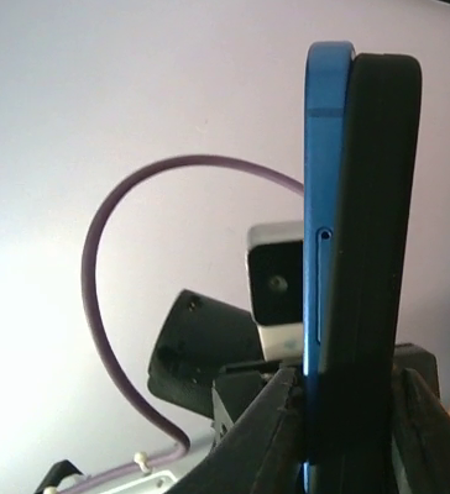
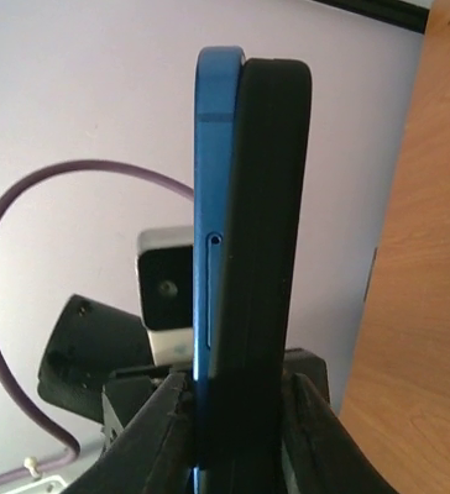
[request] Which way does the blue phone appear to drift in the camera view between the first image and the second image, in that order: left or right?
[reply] Left
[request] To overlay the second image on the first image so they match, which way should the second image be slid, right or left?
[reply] Right
